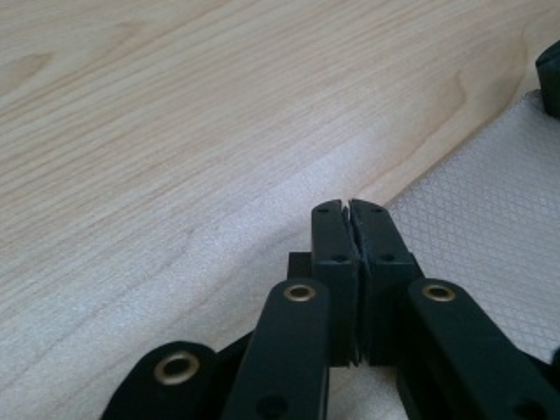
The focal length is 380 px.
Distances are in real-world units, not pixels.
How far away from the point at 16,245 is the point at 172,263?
0.142 ft

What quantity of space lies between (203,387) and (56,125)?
113 millimetres

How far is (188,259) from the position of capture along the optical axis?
113 millimetres

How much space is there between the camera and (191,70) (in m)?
0.15

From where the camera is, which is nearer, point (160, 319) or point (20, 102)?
point (160, 319)

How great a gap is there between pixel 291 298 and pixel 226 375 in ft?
0.06

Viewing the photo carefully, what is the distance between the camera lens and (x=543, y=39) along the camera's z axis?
0.18 meters

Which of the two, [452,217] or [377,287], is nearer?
[377,287]

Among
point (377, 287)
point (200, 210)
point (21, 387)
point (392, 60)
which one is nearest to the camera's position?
point (377, 287)

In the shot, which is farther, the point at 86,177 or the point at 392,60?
the point at 392,60

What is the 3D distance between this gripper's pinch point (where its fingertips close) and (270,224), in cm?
2.3

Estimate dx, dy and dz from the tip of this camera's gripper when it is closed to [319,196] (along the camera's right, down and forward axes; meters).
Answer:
(-0.005, -0.012, 0.014)

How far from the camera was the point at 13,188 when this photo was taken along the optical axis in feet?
0.40

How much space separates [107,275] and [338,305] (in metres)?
0.07

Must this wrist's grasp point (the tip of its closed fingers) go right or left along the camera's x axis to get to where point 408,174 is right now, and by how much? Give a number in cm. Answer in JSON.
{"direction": "right", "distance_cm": 2.8}

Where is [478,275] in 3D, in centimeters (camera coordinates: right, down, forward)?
(5.3, 1.8, 9.7)

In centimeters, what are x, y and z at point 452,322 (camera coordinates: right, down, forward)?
(2.8, 1.9, 6.0)

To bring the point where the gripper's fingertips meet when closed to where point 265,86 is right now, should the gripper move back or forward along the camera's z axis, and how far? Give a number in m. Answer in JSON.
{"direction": "forward", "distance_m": 0.035}

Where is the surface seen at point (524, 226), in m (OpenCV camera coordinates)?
(0.075, 0.005, 0.110)

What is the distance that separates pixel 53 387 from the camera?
9.6 centimetres

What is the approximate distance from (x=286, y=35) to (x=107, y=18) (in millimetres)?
72

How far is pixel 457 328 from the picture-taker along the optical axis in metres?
0.06

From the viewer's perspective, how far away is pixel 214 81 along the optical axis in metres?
0.15

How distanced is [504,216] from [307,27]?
114 millimetres

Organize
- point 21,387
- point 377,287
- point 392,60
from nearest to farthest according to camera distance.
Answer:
1. point 377,287
2. point 21,387
3. point 392,60

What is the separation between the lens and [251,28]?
16.2 centimetres

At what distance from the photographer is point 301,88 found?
0.488 ft
